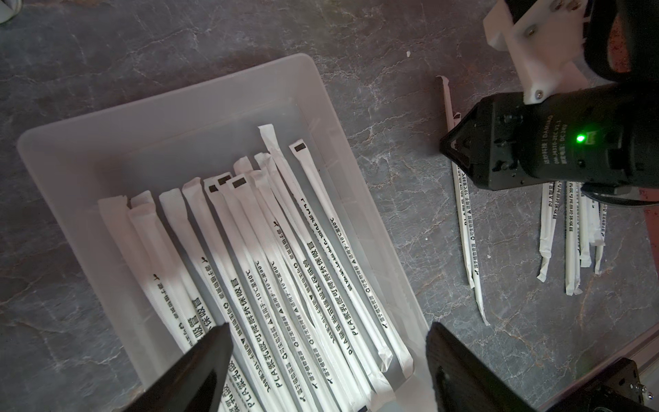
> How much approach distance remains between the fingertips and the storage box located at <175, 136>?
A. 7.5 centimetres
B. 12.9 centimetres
B. 12.9 centimetres
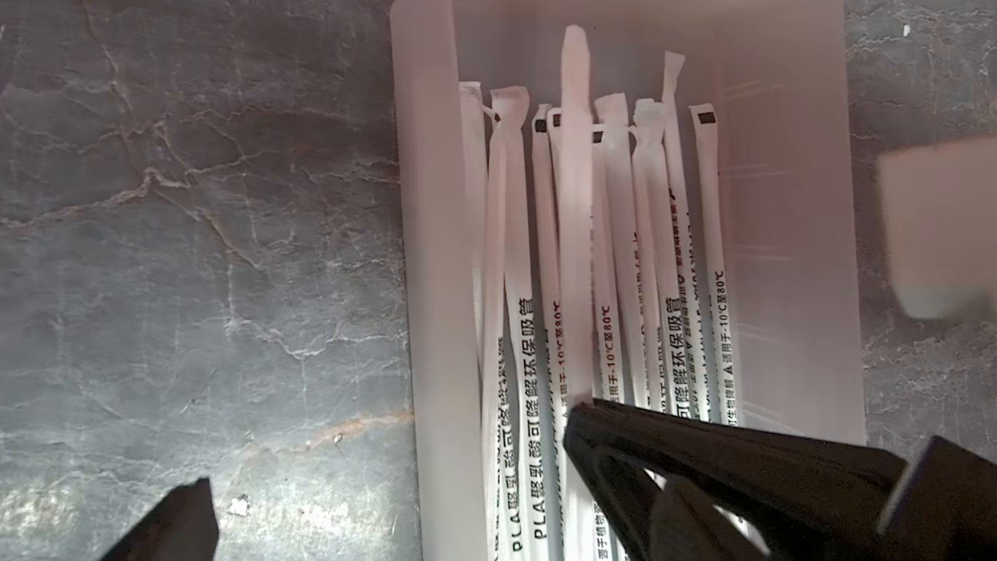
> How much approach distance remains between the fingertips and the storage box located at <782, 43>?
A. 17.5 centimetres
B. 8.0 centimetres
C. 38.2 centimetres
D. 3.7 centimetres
A. 17.5 centimetres
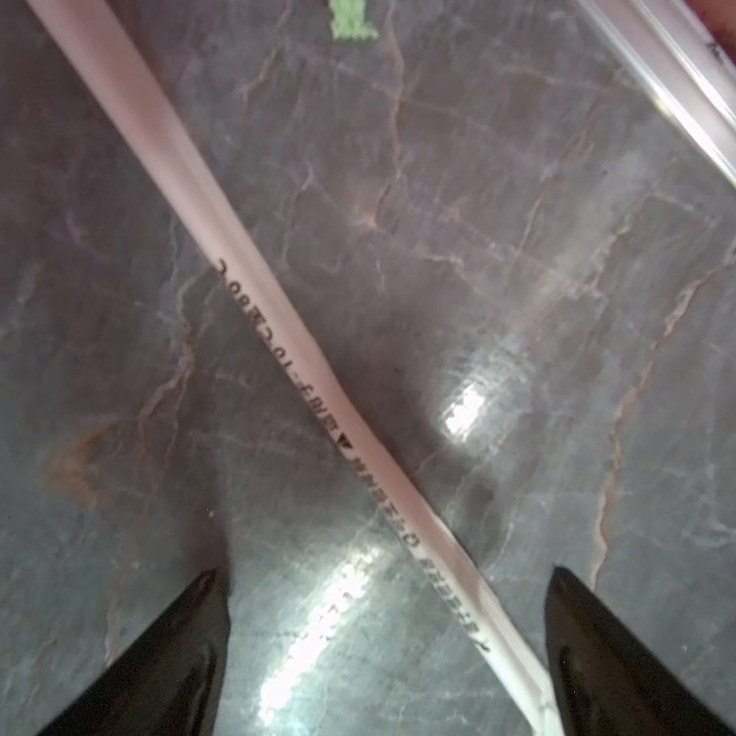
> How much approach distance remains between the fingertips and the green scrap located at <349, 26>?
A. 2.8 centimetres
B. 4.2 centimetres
B. 4.2 centimetres
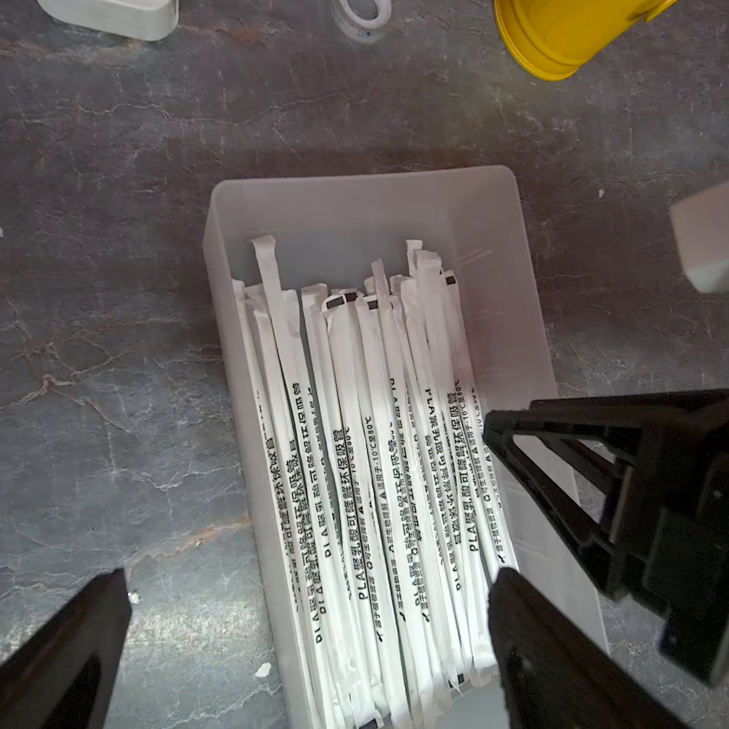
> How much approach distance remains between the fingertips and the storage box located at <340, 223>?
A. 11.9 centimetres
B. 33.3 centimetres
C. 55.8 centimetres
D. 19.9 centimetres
D. 19.9 centimetres
